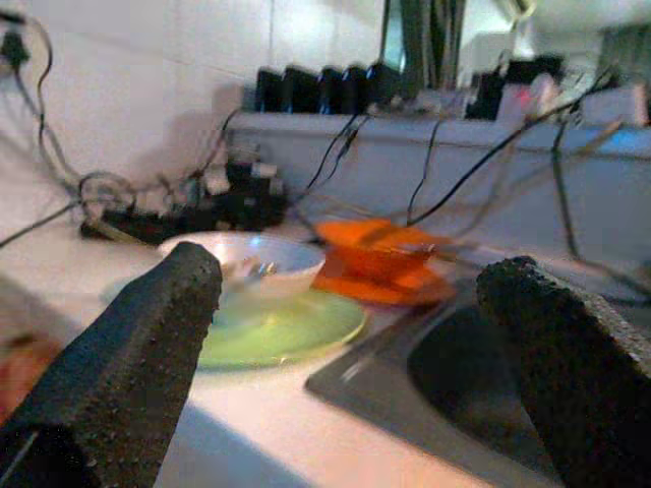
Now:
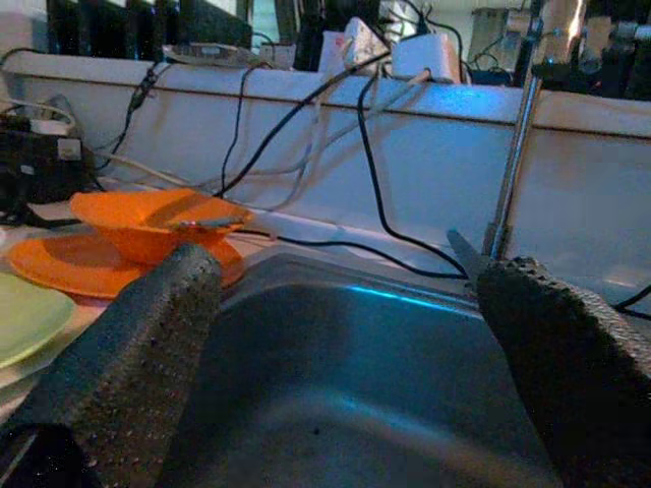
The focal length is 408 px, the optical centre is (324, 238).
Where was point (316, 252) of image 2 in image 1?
hidden
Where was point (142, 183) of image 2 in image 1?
[332, 214]
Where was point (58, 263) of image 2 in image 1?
hidden
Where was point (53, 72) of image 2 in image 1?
[263, 126]
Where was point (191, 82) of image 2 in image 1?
[385, 132]
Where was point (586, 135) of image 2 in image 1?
out of view
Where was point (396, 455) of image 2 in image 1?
hidden
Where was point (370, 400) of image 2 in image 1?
hidden
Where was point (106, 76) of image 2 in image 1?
[308, 128]
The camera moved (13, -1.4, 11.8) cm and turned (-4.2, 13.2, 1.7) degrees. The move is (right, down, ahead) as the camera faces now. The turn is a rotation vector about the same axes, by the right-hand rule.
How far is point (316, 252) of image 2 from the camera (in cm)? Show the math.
Same point in image 1: hidden, so can't triangulate
Depth ≈ 55.7 cm
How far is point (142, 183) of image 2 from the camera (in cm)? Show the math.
Same point in image 1: (332, 214)
Lens distortion: small
Corrected for the turn = (332, 214) rotated by (4.2, -13.2, -1.7) degrees = (235, 184)
Parallax in x = 235 - 142 = 93 px
Pixels from centre = 235 - 324 = -89 px
Depth = (focal length * move right - pixels from centre * move ahead) / parallax = (408 * 13 - (-89) * 11.8) / 93 = (5304 - (-1050.2)) / 93 = 6354.2 / 93 = 68.3 cm
